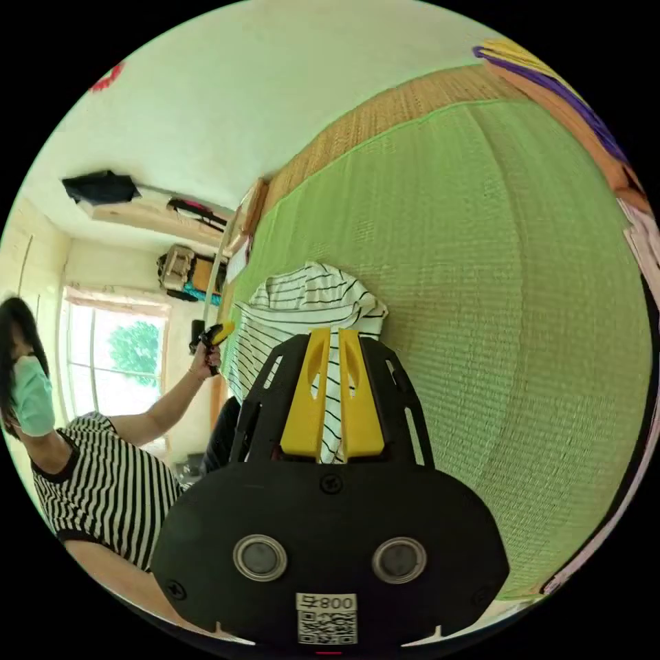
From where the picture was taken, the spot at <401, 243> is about two hundred twenty-four millimetres away.
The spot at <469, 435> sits one hundred thirty-nine millimetres from the camera.
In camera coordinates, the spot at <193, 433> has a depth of two thousand five hundred thirty-seven millimetres.
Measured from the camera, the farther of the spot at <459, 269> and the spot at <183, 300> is the spot at <183, 300>.
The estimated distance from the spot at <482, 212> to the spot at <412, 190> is one hundred eleven millimetres.
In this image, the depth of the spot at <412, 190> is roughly two hundred fourteen millimetres.
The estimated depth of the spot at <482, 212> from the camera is one hundred forty-five millimetres.
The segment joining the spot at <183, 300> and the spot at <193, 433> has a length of two thousand two hundred seventeen millimetres.
